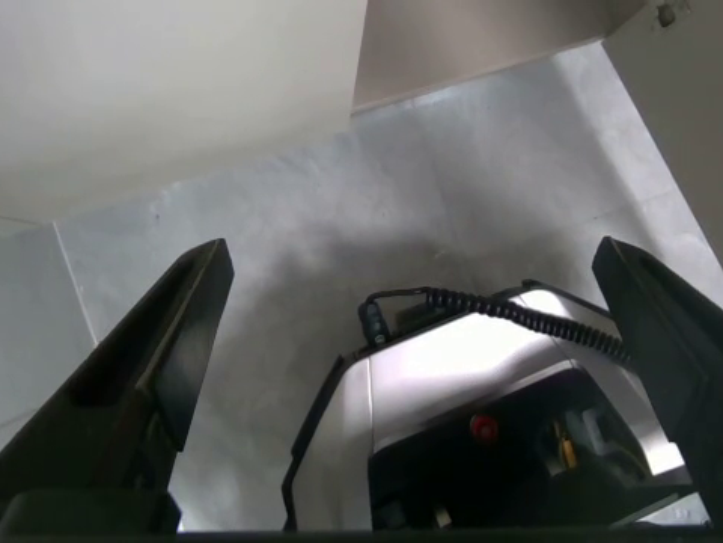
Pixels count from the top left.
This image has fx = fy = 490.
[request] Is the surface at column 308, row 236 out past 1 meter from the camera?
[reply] nope
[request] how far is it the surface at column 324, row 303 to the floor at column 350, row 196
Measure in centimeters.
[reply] 16.1 centimeters
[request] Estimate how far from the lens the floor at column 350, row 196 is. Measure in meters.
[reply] 0.721 meters
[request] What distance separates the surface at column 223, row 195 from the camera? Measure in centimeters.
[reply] 70.4 centimeters
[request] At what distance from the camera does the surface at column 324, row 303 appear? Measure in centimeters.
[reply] 72.4 centimeters
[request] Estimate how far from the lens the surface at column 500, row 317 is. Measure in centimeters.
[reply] 49.7 centimeters
